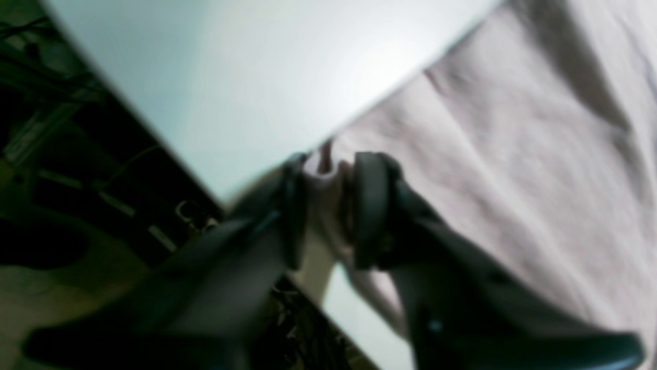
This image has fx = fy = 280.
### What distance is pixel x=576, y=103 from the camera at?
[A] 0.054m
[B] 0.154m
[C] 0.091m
B

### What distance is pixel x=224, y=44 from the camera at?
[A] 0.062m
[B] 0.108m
B

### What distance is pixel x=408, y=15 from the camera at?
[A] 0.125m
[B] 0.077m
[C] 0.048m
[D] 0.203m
A

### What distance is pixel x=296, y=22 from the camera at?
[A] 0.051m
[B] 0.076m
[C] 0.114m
C

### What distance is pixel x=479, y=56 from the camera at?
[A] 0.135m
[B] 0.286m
A

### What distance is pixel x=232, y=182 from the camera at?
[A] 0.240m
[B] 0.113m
B

